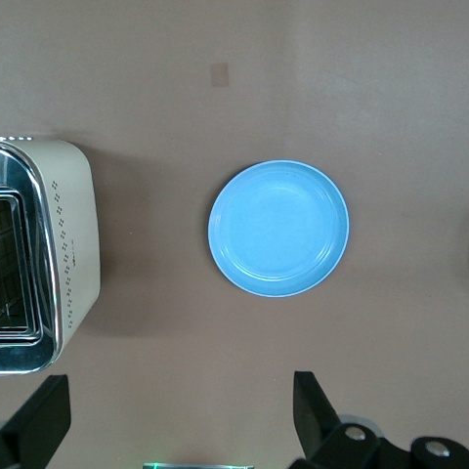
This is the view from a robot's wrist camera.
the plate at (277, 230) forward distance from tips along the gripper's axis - 39 cm
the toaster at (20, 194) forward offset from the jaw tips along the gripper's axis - 20 cm
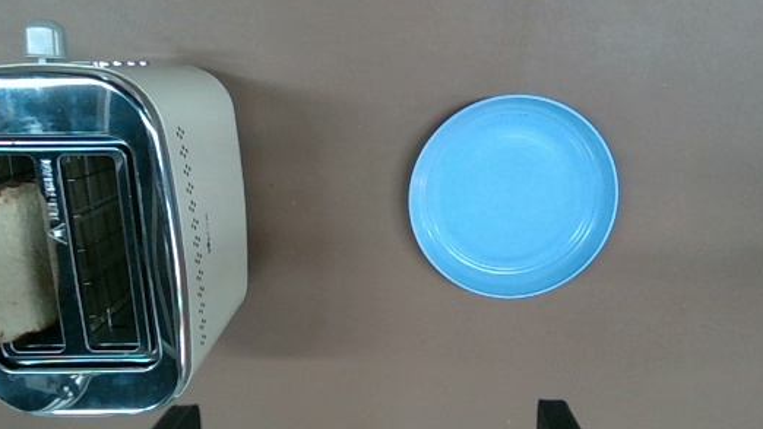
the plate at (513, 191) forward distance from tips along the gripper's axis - 39 cm
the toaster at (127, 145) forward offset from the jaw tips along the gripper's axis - 20 cm
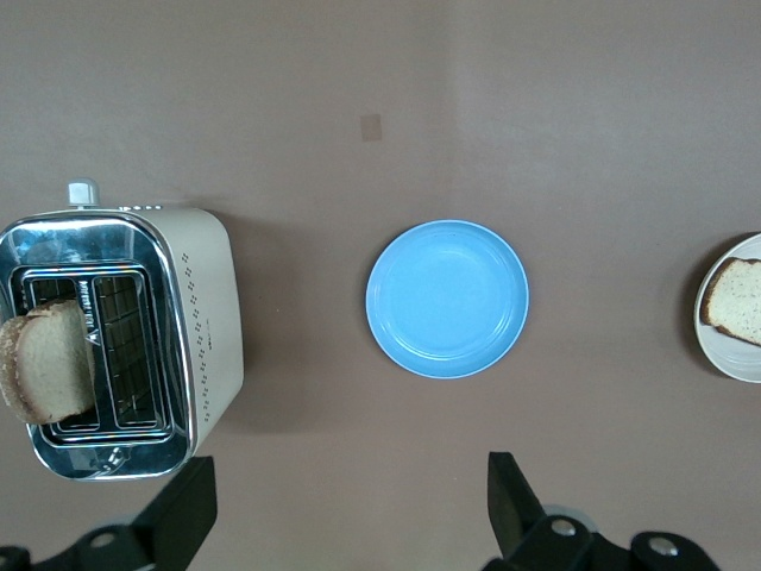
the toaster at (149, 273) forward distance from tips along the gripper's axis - 23 cm
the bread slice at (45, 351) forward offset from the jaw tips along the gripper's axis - 21 cm
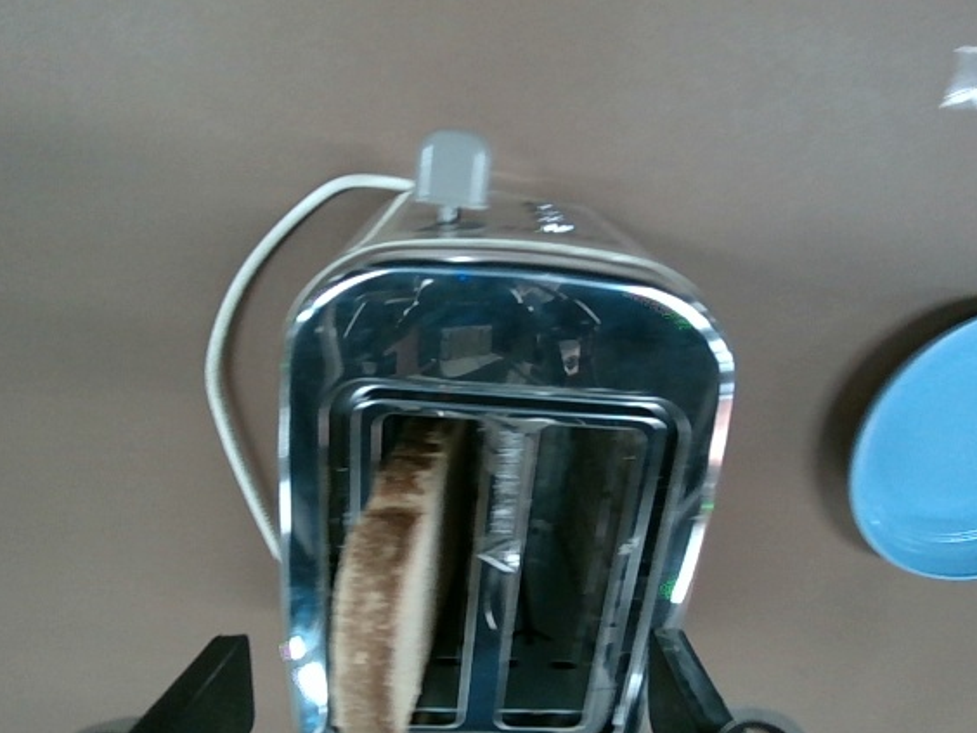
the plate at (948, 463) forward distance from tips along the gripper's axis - 28 cm
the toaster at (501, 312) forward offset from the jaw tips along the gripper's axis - 5 cm
